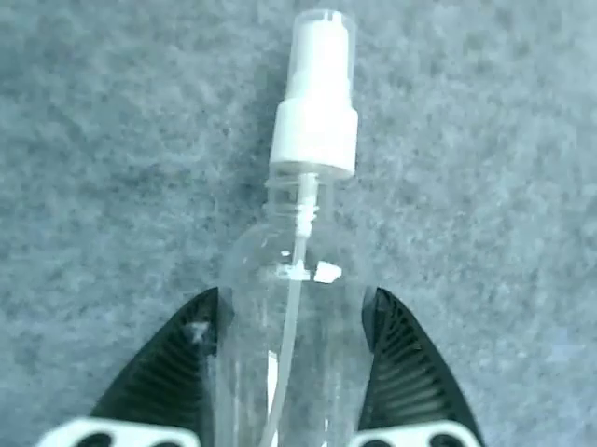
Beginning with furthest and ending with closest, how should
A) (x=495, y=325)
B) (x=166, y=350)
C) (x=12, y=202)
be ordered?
(x=495, y=325)
(x=12, y=202)
(x=166, y=350)

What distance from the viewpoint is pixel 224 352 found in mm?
110

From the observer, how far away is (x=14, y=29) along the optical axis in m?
0.123

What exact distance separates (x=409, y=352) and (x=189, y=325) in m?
0.054

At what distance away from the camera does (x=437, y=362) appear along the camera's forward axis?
0.094 m

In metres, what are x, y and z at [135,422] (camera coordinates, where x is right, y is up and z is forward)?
(-0.032, -0.037, 0.079)

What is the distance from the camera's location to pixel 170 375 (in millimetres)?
92

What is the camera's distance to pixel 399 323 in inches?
4.28

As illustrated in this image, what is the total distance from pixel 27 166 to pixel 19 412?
79 mm

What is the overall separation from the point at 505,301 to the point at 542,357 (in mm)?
29

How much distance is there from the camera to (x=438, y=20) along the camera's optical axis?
14.3 cm

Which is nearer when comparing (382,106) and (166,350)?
(166,350)

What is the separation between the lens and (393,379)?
92mm

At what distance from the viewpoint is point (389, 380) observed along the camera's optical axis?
3.63 inches

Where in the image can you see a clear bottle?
[294, 308]

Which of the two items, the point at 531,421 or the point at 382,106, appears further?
the point at 531,421

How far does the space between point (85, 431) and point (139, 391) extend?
0.048 feet

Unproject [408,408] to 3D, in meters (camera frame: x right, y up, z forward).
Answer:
(0.020, -0.037, 0.084)
